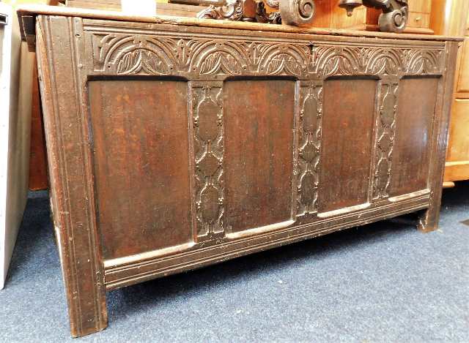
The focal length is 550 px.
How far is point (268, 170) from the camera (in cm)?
157.8
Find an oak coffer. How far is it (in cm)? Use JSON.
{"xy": [228, 138], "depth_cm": 149.5}
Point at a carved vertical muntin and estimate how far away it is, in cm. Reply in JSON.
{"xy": [207, 157], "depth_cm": 146.8}
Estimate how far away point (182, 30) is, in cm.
136.3
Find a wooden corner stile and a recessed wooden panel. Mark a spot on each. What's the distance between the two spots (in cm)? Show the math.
Wooden corner stile: pixel (71, 174), depth ≈ 130.7 cm
Recessed wooden panel: pixel (141, 164), depth ≈ 139.2 cm
Offset across the image ≈ 15.2 cm
Depth offset = 139.2 − 130.7 = 8.5 cm
Total distance = √(offset across the image² + depth offset²) = √(15.2² + 8.5²) = 17.4 cm
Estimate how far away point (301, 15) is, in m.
1.504
